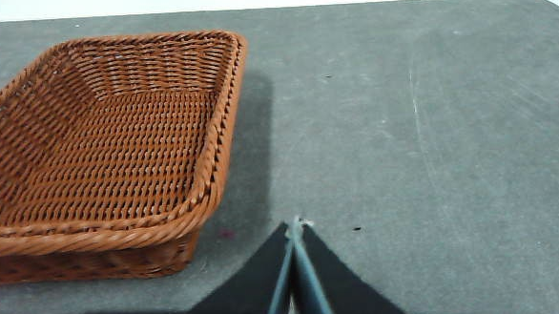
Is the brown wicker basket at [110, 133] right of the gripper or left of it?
Going by the photo, left.
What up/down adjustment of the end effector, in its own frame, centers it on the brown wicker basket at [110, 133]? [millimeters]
It's 53 mm down.
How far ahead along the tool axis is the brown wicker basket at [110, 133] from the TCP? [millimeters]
Something like 246 mm.
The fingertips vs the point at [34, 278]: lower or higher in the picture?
In the picture, the fingertips appear higher than the point at [34, 278].
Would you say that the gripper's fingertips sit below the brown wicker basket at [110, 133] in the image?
Yes.
